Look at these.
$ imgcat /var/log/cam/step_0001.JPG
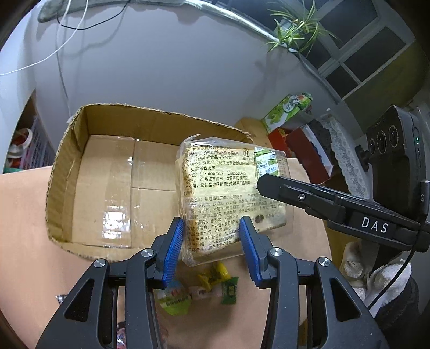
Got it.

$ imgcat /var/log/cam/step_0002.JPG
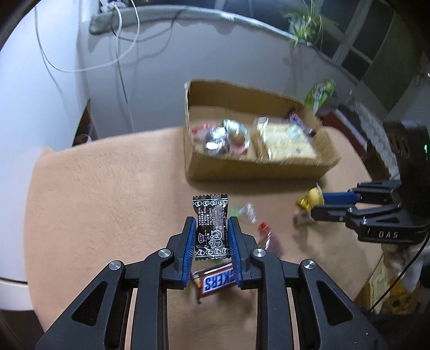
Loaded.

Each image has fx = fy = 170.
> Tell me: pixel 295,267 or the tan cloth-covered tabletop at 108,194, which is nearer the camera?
pixel 295,267
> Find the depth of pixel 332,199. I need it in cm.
16.6 centimetres
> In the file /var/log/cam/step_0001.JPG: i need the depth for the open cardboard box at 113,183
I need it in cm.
18.0 centimetres
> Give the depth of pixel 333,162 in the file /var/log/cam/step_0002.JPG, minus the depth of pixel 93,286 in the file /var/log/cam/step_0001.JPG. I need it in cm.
16.3 centimetres
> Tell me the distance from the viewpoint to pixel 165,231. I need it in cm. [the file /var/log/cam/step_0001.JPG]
18.9 centimetres
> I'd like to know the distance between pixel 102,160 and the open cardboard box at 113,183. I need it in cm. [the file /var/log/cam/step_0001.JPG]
3.5 centimetres
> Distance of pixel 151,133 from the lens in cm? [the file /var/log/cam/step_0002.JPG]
24.2 centimetres
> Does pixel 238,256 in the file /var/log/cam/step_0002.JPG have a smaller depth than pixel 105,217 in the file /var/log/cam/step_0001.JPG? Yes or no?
yes
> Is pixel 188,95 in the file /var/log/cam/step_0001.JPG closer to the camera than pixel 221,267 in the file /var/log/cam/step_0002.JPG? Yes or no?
no
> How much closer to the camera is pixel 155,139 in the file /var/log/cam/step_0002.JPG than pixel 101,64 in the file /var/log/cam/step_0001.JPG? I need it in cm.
9.1 centimetres
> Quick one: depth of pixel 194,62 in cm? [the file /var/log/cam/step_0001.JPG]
44.5 centimetres
